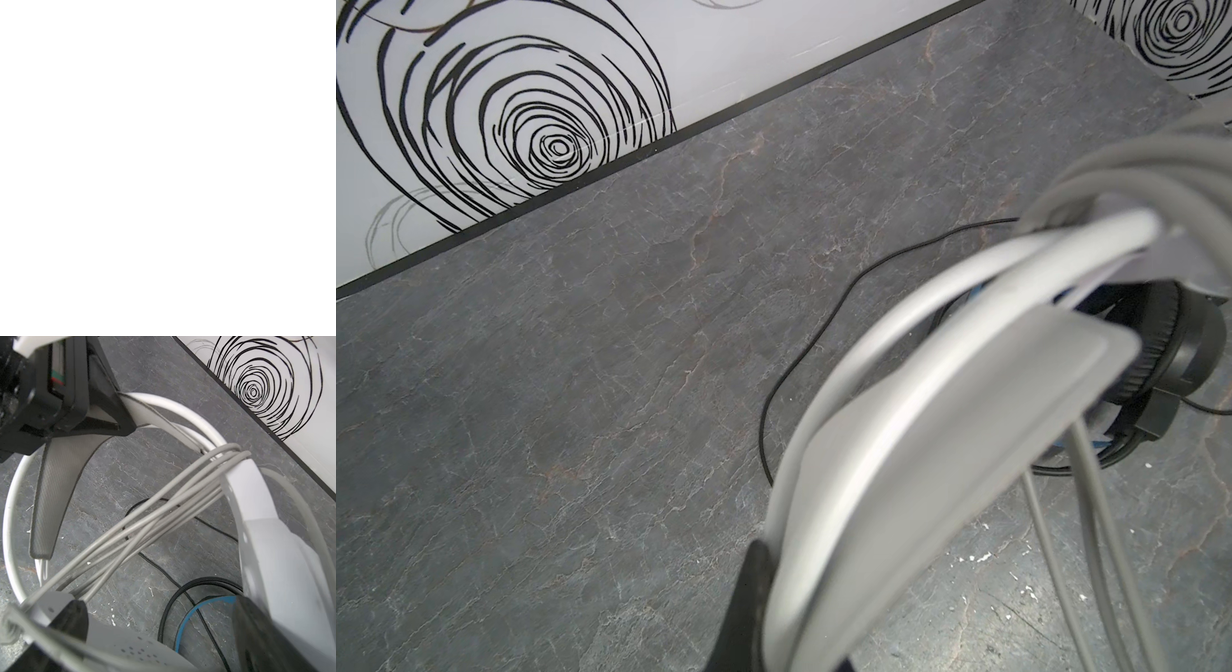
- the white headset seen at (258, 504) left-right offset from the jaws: right 2.1 inches
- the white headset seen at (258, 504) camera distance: 4.6 inches
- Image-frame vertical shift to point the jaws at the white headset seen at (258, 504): up
